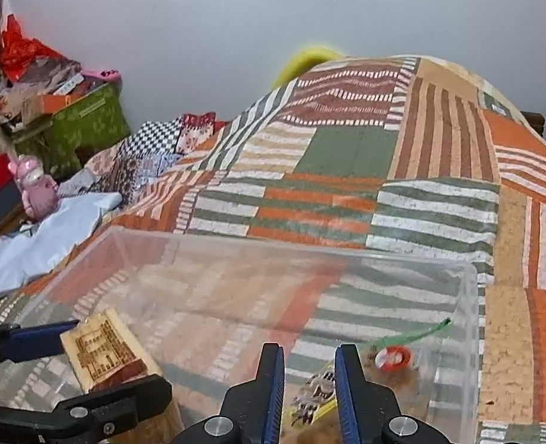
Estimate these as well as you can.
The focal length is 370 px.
Prompt: In this picture, how far from the camera is the surface at (x=422, y=303), in m?
Response: 0.249

Prompt: Is the bag near (x=315, y=433) nearer than 0.1 metres to the camera or not?
Response: No

Prompt: Let me know the depth of the surface at (x=10, y=367). [m]
Response: 0.179

Prompt: Tell me the distance from the viewpoint to the surface at (x=59, y=76). [m]
Response: 1.596

Prompt: What distance is the surface at (x=477, y=243) from the camera at, in m?
Response: 0.299

Prompt: Would you say the surface at (x=47, y=97) sits under 3.1 metres away from the camera?
Response: Yes

Prompt: Need depth of the surface at (x=450, y=171) from the camera. [m]
Response: 0.368

